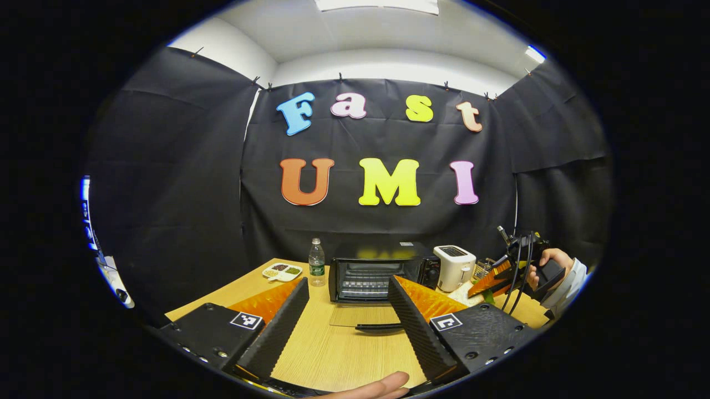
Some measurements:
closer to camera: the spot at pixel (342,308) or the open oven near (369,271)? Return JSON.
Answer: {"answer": "spot at pixel (342,308)"}
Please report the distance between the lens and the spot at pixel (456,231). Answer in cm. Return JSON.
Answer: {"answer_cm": 86.9}
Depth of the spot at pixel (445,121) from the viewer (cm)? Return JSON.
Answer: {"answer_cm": 89.6}
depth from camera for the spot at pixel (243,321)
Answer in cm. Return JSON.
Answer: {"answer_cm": 5.7}
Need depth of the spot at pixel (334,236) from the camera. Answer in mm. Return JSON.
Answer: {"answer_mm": 932}
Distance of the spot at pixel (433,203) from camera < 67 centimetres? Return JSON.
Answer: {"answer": false}
